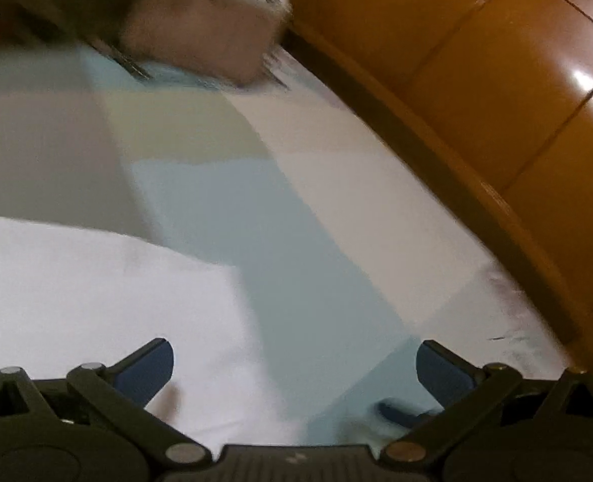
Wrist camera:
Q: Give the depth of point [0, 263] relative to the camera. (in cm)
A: Maybe 16.1 cm.
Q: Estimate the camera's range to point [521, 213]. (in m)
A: Roughly 0.528 m from the viewpoint.
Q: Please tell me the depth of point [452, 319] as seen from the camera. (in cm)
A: I'd estimate 36.9 cm.
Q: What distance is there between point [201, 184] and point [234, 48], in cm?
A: Straight line: 25.5 cm.
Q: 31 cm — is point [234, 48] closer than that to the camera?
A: no
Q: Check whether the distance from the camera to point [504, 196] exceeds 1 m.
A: no
